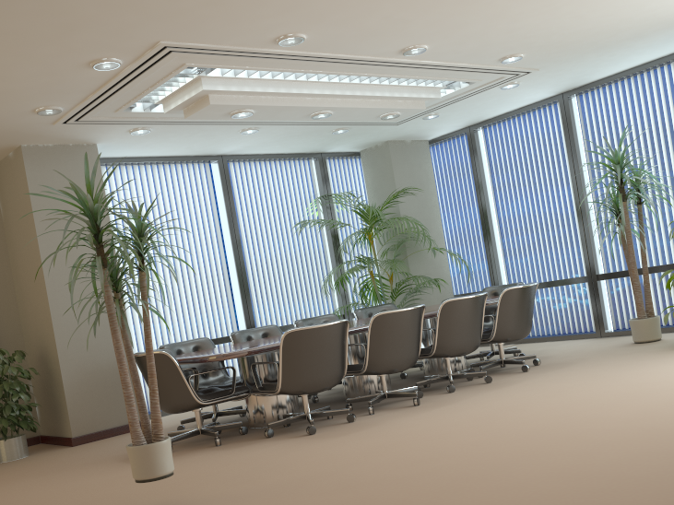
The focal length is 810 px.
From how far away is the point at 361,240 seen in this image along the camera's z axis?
11782 mm

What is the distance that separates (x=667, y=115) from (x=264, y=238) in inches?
199

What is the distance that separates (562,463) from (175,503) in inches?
87.2

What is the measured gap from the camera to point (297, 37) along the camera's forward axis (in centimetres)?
627

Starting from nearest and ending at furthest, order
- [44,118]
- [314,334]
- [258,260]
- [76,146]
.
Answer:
[314,334], [44,118], [76,146], [258,260]

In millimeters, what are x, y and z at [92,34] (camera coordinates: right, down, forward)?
(-1633, -1450, 5555)

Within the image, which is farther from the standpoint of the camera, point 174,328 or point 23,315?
point 174,328

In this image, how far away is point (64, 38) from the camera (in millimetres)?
5534

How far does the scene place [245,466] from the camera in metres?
5.45

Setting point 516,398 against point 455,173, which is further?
point 455,173

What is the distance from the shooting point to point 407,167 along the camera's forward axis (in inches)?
452

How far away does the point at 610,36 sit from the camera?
790 centimetres

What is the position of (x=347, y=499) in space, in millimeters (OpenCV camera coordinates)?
(53, 1277, 4127)

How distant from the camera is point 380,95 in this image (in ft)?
27.1

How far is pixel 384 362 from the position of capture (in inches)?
270

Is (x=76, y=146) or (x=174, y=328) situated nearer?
(x=76, y=146)

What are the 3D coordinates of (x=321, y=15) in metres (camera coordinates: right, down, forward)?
(-0.11, -1.69, 5.95)

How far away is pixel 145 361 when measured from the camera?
6.56 m

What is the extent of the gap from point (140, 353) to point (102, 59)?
231 cm

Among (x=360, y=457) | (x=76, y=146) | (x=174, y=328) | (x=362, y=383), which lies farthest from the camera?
(x=174, y=328)

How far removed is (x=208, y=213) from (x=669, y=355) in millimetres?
5624

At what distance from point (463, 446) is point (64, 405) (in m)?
4.71

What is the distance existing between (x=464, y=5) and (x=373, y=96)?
2.06 m
